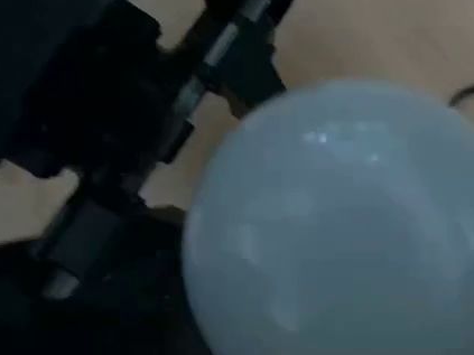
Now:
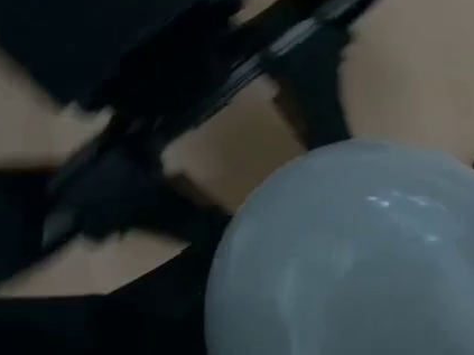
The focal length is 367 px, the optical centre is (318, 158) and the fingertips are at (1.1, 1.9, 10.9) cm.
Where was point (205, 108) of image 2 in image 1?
[167, 136]
